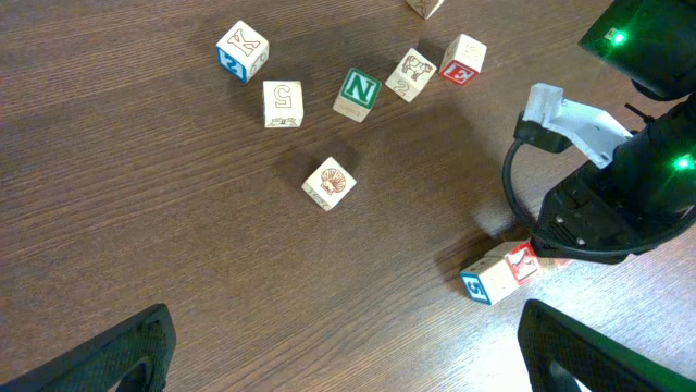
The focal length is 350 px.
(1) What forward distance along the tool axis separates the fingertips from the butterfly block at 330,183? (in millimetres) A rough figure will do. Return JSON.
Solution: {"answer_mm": 187}
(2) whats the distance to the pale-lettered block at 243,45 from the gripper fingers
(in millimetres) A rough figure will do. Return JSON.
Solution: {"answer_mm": 257}
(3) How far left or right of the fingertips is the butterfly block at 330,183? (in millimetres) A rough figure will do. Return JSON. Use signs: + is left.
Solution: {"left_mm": 15}
